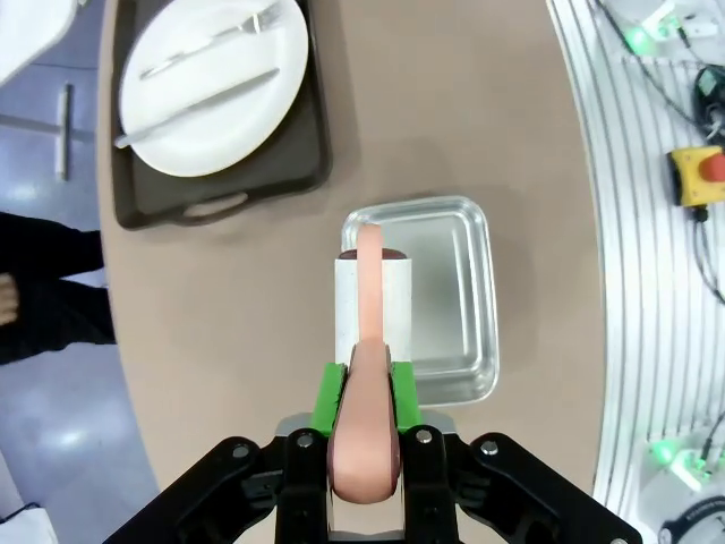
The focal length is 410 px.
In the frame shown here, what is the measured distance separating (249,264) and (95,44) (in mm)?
1802

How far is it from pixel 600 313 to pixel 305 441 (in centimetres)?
37.3

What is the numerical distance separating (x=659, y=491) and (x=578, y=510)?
645mm

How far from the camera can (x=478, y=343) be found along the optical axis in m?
0.397

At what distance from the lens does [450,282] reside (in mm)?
399

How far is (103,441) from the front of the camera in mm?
1644

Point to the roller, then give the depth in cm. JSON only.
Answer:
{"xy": [373, 297], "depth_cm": 17.7}

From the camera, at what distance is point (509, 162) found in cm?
37.5

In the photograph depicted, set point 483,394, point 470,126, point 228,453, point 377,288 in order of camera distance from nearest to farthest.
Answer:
point 228,453 < point 377,288 < point 483,394 < point 470,126

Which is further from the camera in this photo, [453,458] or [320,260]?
[320,260]

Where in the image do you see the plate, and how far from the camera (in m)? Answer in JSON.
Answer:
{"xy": [216, 85], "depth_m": 0.411}

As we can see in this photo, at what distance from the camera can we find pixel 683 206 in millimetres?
464

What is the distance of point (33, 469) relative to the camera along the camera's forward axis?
5.942 feet

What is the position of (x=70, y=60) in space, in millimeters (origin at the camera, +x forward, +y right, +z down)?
(1416, -1397, -1045)

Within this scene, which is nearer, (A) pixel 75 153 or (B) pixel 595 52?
(B) pixel 595 52

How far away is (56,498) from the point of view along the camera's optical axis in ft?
5.947

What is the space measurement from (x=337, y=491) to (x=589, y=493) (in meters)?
0.448

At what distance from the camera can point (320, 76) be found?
39.1 cm

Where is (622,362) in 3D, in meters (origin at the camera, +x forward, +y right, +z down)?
(0.506, 0.377, 0.121)
